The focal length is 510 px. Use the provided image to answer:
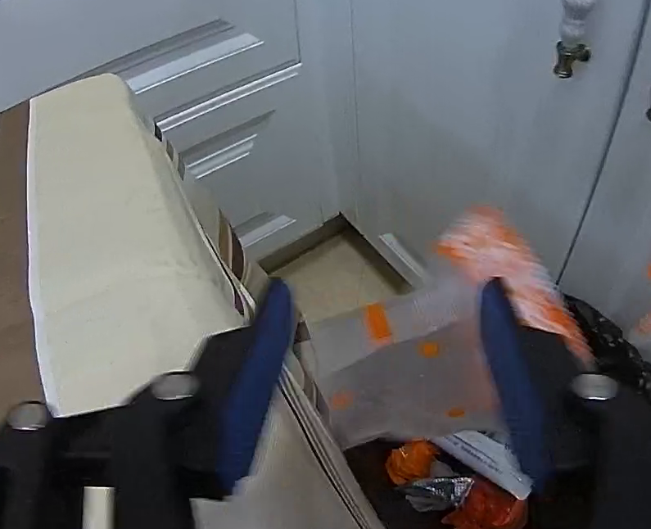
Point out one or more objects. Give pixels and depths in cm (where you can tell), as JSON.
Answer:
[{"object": "black trash bin", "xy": [624, 359], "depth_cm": 38.9}, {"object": "striped table", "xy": [75, 228], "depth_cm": 23.1}, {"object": "clear orange-printed wrapper", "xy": [427, 350]}]

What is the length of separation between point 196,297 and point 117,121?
0.151 m

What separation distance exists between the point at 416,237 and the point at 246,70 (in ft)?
1.025

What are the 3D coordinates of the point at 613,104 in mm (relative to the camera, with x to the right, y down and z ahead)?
(201, -106, 297)

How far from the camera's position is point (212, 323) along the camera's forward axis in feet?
0.646

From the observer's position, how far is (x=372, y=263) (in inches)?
35.78

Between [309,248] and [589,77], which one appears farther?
[309,248]

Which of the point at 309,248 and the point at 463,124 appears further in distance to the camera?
the point at 309,248

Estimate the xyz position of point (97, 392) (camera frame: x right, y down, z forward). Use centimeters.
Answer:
(-8.7, 5.2, 17.5)

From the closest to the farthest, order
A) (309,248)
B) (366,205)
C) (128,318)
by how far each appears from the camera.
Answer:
1. (128,318)
2. (366,205)
3. (309,248)

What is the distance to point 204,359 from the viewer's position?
9.7 cm

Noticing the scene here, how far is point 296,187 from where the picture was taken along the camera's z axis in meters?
0.761

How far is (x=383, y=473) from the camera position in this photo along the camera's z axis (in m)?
0.462

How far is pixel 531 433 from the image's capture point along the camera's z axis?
0.253 ft

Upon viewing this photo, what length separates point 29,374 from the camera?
0.181 m

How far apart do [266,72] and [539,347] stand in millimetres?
575

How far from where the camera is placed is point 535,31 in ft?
1.051

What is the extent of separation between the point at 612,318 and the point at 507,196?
0.158 meters
